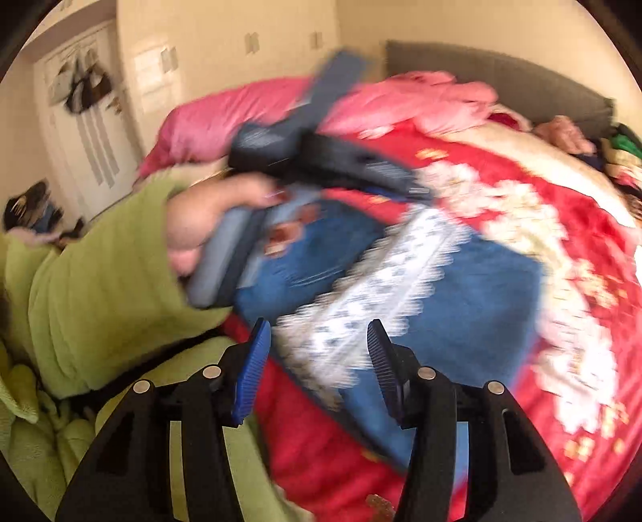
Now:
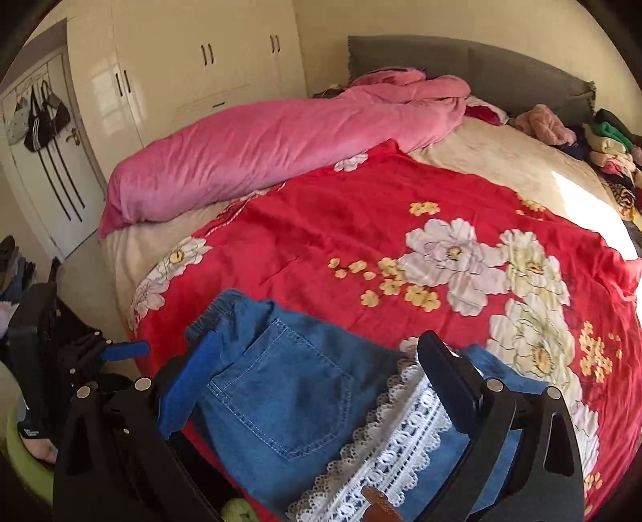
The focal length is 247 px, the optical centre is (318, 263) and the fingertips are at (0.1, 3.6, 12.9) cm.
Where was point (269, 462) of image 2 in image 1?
[275, 286]
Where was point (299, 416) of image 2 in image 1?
[310, 256]
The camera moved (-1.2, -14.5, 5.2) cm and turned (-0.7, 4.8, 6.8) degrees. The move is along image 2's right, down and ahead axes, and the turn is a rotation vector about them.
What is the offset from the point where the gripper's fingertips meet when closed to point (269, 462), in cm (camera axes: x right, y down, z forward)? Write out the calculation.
Match in image 1: (275, 286)
Lens distortion: too large to triangulate
Estimated depth ≈ 15.8 cm
Right of the camera ≈ -4.3 cm
Down from the camera ≈ 17.2 cm
From the fingertips = (right, down, depth) − fingertips = (-4.3, 17.2, 15.8) − (0.1, 3.6, 12.9) = (-4.4, 13.6, 2.9) cm
Between the fingers? no
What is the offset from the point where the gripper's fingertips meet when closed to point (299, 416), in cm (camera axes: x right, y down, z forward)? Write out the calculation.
Match in image 1: (310, 256)
Lens distortion: too large to triangulate
Estimated depth ≈ 18.9 cm
Right of the camera ≈ -1.7 cm
Down from the camera ≈ 13.7 cm
From the fingertips = (right, down, depth) − fingertips = (-1.7, 13.7, 18.9) − (0.1, 3.6, 12.9) = (-1.8, 10.1, 6.0) cm
Between the fingers? no
